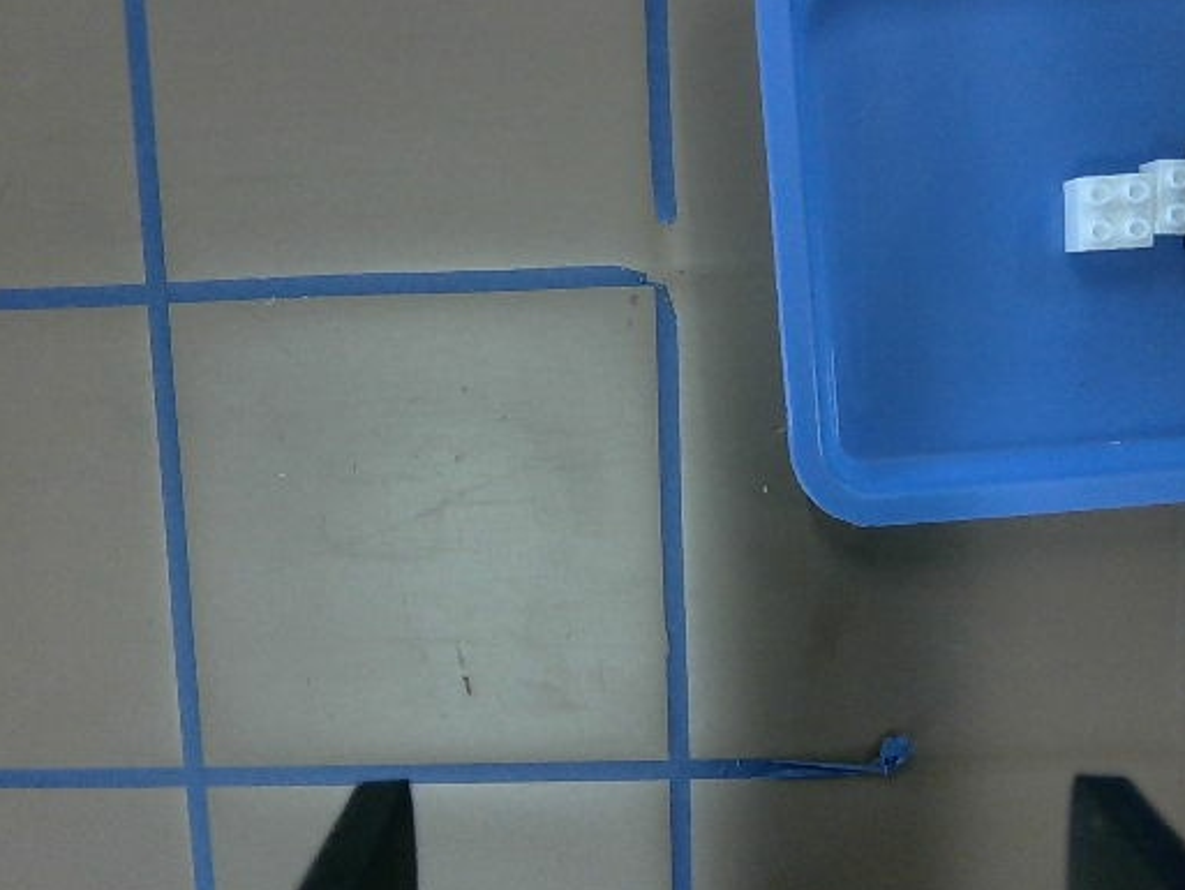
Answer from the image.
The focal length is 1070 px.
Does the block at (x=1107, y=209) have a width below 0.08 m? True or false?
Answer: True.
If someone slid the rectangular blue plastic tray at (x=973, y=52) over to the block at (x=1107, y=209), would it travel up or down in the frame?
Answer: Down.
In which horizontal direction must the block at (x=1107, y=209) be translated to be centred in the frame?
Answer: Left.
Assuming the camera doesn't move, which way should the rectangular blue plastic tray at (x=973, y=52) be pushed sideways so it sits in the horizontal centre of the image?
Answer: Left.
